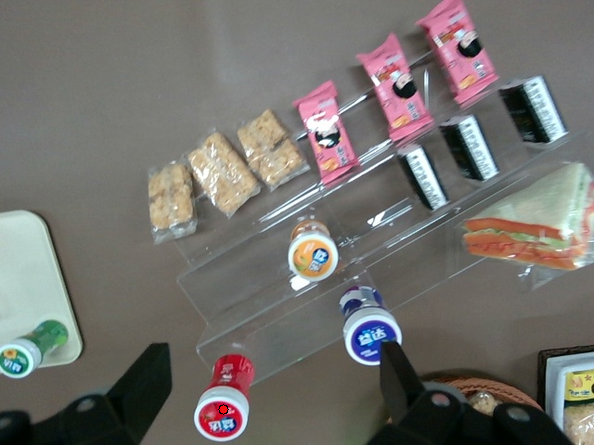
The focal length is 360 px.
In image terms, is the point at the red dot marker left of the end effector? Yes.
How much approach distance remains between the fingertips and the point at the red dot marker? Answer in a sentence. The axial distance from the jaws to the point at the red dot marker is 18.9 cm.
